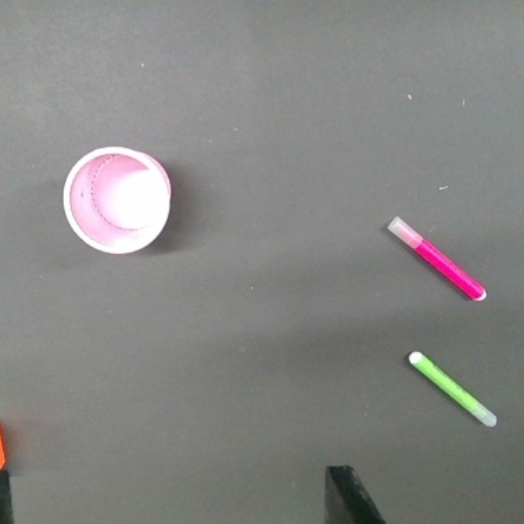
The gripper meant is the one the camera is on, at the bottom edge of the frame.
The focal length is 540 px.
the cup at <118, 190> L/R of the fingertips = left
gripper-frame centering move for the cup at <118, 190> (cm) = left by 8, up by 14
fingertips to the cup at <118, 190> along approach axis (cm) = 40
